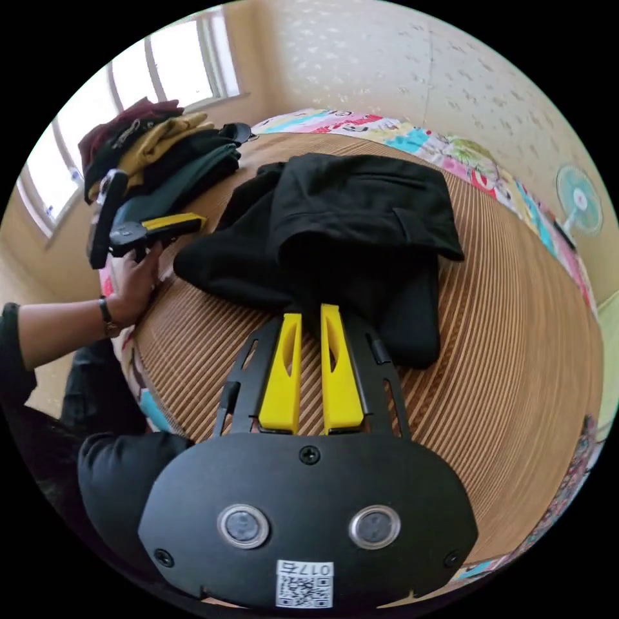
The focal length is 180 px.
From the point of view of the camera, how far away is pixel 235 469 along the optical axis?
3.8 cm

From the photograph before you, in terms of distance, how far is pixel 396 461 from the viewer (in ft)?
0.13

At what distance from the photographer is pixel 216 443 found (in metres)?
0.04

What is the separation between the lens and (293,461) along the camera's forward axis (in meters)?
0.04

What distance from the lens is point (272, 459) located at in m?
0.04

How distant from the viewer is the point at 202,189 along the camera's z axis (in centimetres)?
35.6

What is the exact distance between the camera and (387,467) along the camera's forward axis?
39 mm
